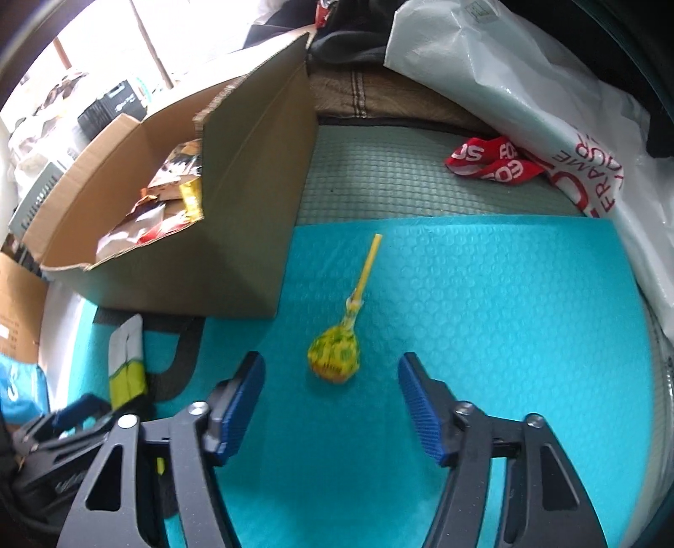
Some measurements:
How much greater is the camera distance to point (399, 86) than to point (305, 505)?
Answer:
10.7 cm
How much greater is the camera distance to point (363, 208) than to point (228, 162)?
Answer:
10.5 cm
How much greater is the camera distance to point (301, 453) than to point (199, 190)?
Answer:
4.6 cm
